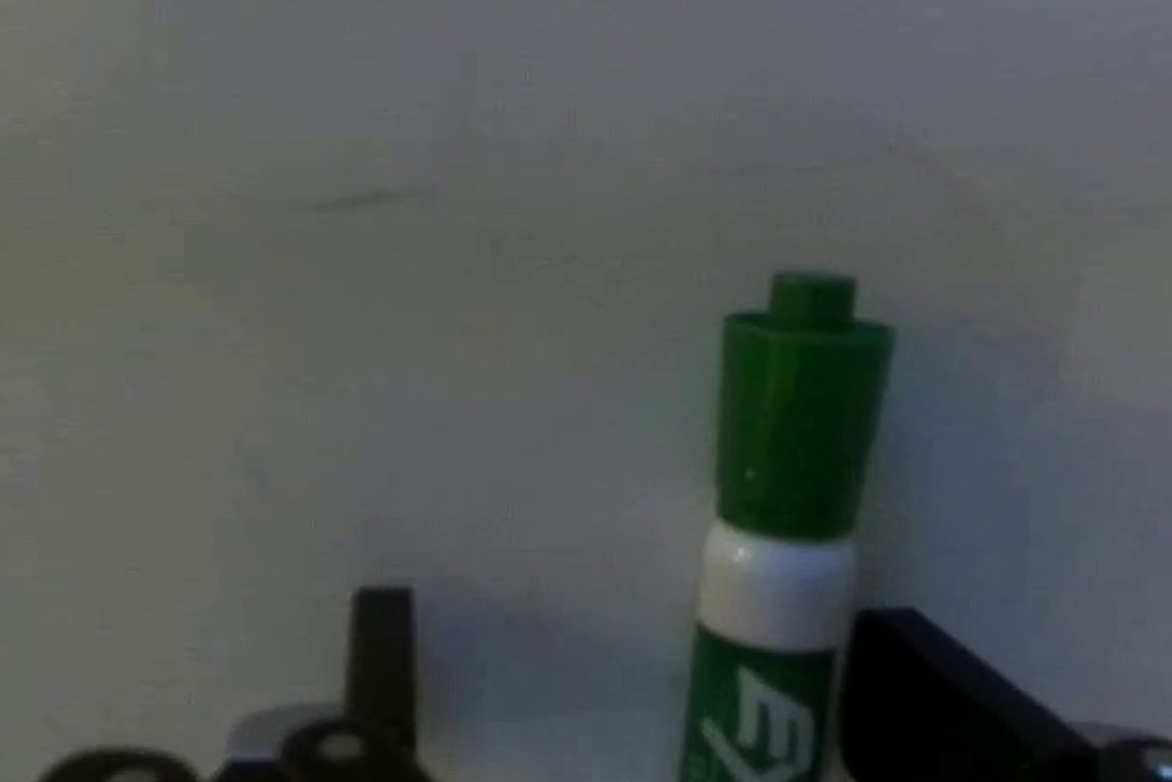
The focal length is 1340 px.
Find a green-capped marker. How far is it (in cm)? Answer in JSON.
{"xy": [773, 602], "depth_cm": 14.7}
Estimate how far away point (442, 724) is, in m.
0.17
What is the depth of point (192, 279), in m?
0.16
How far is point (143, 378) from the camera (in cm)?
16.2
